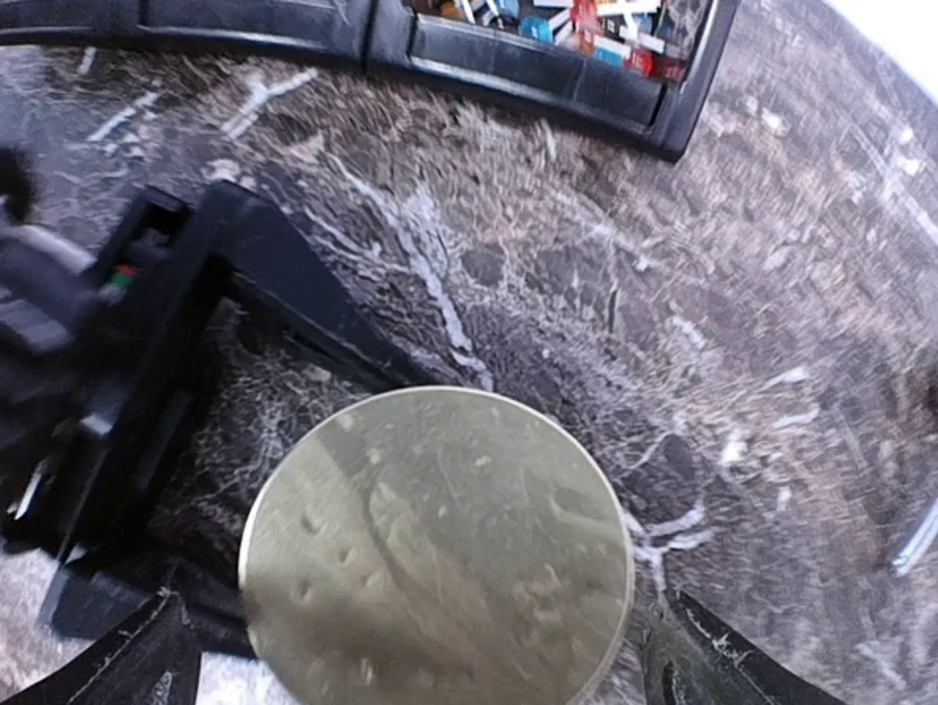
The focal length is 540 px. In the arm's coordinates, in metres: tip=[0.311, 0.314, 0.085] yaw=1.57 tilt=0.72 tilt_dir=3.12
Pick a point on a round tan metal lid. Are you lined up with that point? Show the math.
Round tan metal lid: pixel (438, 554)
Where the gripper would land if lowered vertically: (419, 620)
Gap right in the image ≈ 0.003 m
Gap up in the image ≈ 0.014 m
Image right, in the arm's axes = (cos(yaw), sin(yaw)) = (cos(1.57), sin(1.57)) = (0.001, 1.000)
Image up, in the arm's axes = (-sin(yaw), cos(yaw)) = (-1.000, 0.001)
Move = gap right × image right + gap up × image up = 0.003 × (0.001, 1.000) + 0.014 × (-1.000, 0.001) = (-0.014, 0.003) m
New position = tip + move = (0.311, 0.314) + (-0.014, 0.003) = (0.297, 0.317) m
Distance to move = √((-0.014)² + 0.003²) = 0.014 m
Lined up (within 0.02 m)? 0.014 < 0.02, so yes
